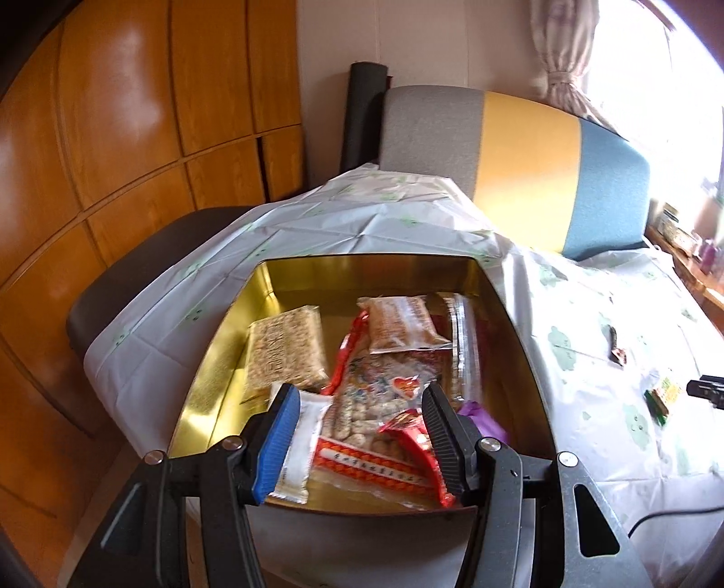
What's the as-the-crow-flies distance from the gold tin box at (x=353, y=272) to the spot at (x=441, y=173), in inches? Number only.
30.1
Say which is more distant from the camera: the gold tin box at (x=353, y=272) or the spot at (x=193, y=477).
gold tin box at (x=353, y=272)
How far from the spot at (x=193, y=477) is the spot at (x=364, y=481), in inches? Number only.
5.8
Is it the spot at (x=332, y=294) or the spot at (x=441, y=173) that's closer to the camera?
spot at (x=332, y=294)
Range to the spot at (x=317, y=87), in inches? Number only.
40.3
